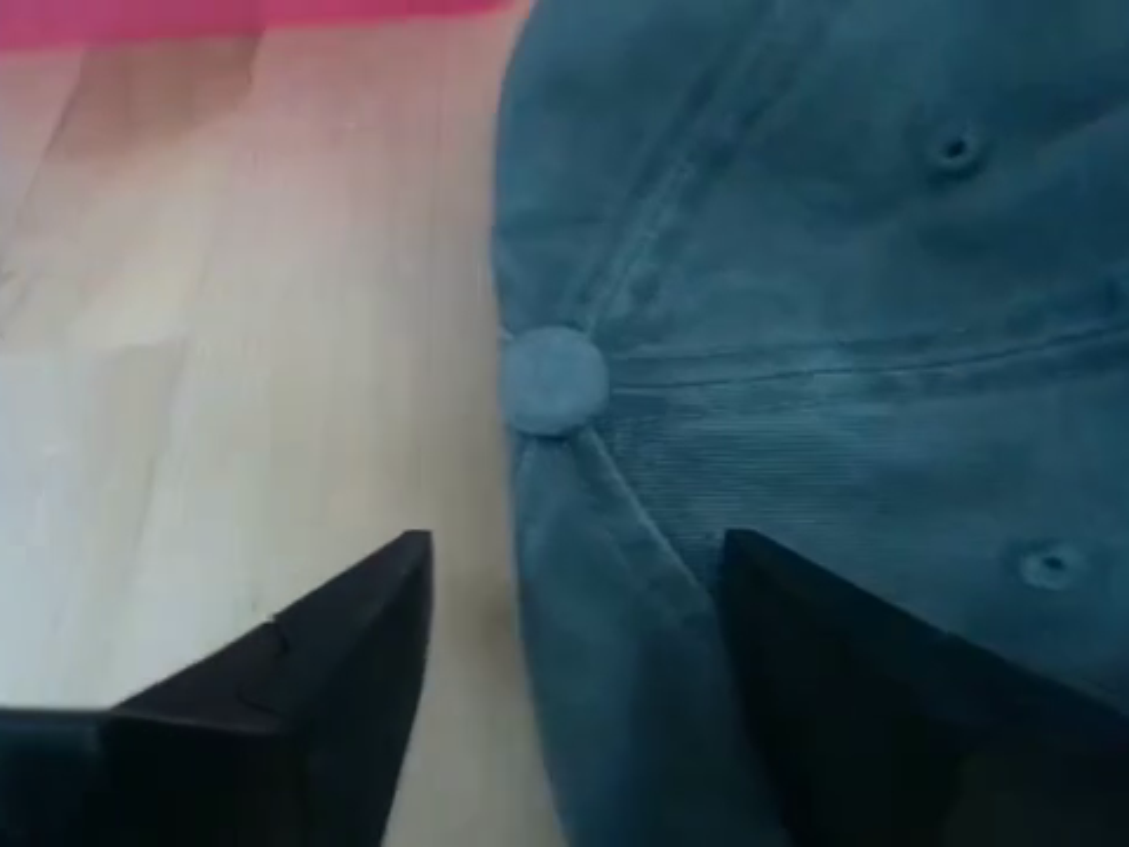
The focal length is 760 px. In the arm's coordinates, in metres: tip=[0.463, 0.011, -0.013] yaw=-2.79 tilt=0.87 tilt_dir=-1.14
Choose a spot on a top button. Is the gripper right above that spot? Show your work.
Top button: pixel (556, 379)
Where the gripper would land: (573, 563)
Offset right in the picture ≈ -0.001 m
Offset up in the picture ≈ 0.027 m
Picture right, in the arm's axes = (cos(yaw), sin(yaw)) = (cos(-2.79), sin(-2.79)) = (-0.939, -0.344)
Picture up, in the arm's axes = (-sin(yaw), cos(yaw)) = (0.344, -0.939)
Move = offset right × picture right + offset up × picture up = -0.001 × (-0.939, -0.344) + 0.027 × (0.344, -0.939) = (0.010, -0.025) m
Target = tip + move = (0.463, 0.011) + (0.010, -0.025) = (0.473, -0.014) m
Distance to move = √(0.010² + (-0.025)²) = 0.027 m
Lined up (within 0.02 m)? 0.027 ≥ 0.02, so no
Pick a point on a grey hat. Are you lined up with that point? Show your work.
Grey hat: pixel (869, 248)
Where the gripper would land: (573, 563)
Offset right in the picture ≈ 0.051 m
Offset up in the picture ≈ 0.050 m
Picture right, in the arm's axes = (cos(yaw), sin(yaw)) = (cos(-2.79), sin(-2.79)) = (-0.939, -0.344)
Picture up, in the arm's axes = (-sin(yaw), cos(yaw)) = (0.344, -0.939)
Move = offset right × picture right + offset up × picture up = 0.051 × (-0.939, -0.344) + 0.050 × (0.344, -0.939) = (-0.031, -0.064) m
Target = tip + move = (0.463, 0.011) + (-0.031, -0.064) = (0.432, -0.053) m
Distance to move = √((-0.031)² + (-0.064)²) = 0.071 m
Lined up (within 0.02 m)? 0.071 ≥ 0.02, so no
